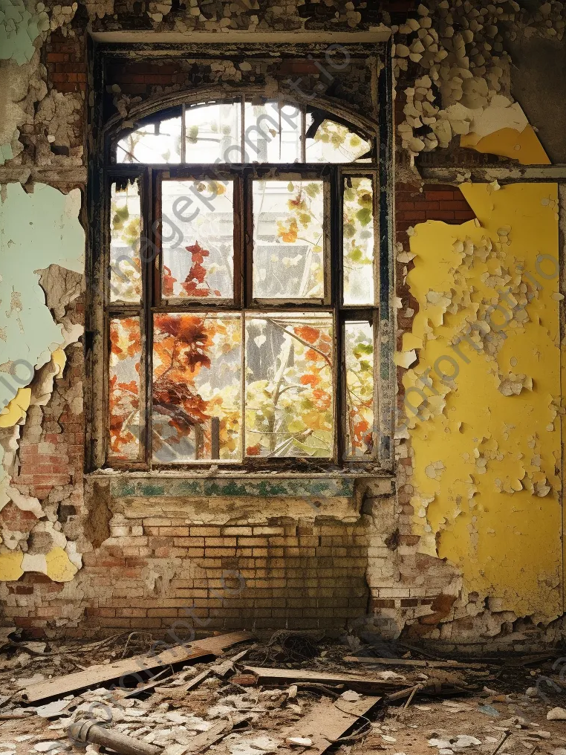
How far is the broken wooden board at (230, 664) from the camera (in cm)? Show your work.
Edges: (210, 670), (247, 651)
Real span ≈ 20.8 cm
Span in the image = sqrt((247 - 210)^2 + (670 - 651)^2) = 42 px
Focal length ≈ 640 px
Distance = focal length * real span / span in the image = 640 * 20.8 / 42 = 317.0 cm
